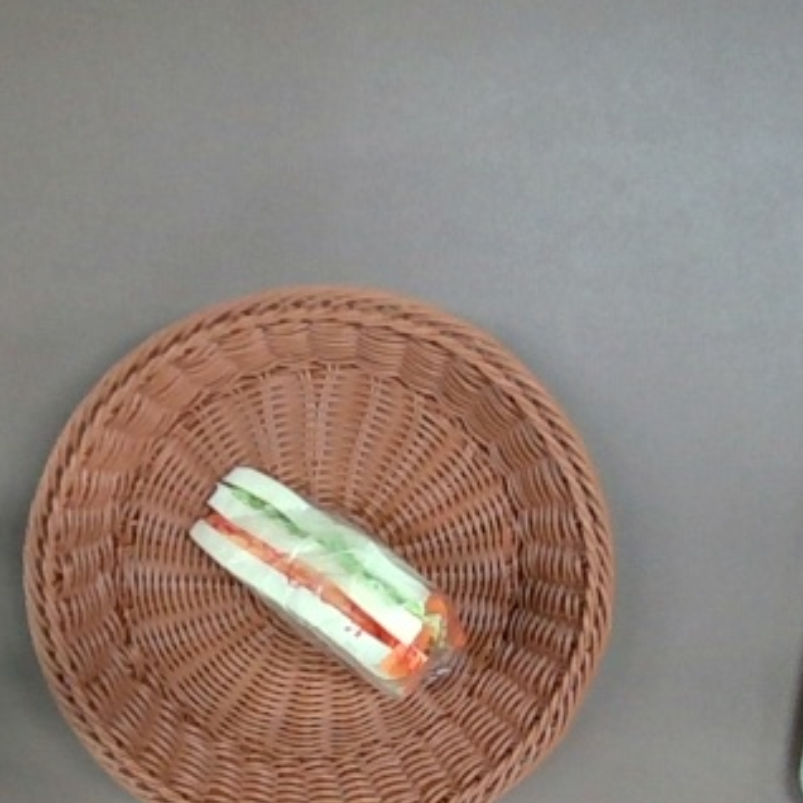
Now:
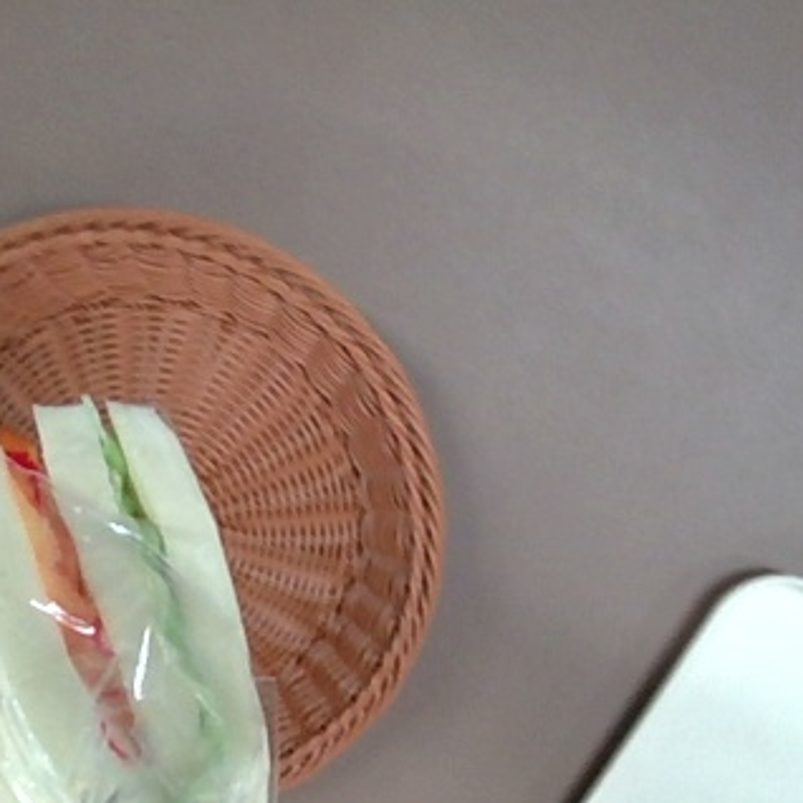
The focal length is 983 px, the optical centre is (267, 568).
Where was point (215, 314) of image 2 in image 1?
[304, 367]
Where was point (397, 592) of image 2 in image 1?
[570, 533]
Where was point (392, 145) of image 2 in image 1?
[392, 157]
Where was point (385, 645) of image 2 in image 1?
[580, 585]
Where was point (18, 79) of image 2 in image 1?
[58, 252]
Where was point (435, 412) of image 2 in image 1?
[529, 365]
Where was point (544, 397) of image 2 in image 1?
[620, 308]
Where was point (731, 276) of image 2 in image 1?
[740, 126]
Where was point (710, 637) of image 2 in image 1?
out of view
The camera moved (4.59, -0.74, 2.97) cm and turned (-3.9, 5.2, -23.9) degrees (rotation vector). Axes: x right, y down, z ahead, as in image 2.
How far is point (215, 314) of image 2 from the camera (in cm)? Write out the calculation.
Match in image 1: (304, 367)
Lens distortion: small
Without the rotation = (304, 367) rotated by (3.9, -5.2, 23.9) degrees = (310, 313)
Shift in x = 310 - 215 = 95 px
Pixels from centre = 310 - 267 = 43 px
Depth = (focal length * move right - pixels from centre * move ahead) / shift = (983 * 4.59 - 43 * 2.97) / 95 = (4511.97 - 127.71) / 95 = 4384.26 / 95 = 46.2 cm
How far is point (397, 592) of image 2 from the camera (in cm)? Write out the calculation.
Match in image 1: (570, 533)
Lens distortion: small
Without the rotation = (570, 533) rotated by (3.9, -5.2, 23.9) degrees = (479, 574)
Shift in x = 479 - 397 = 82 px
Pixels from centre = 479 - 267 = 212 px
Depth = (focal length * move right - pixels from centre * move ahead) / shift = (983 * 4.59 - 212 * 2.97) / 82 = (4511.97 - 629.64) / 82 = 3882.33 / 82 = 47.3 cm
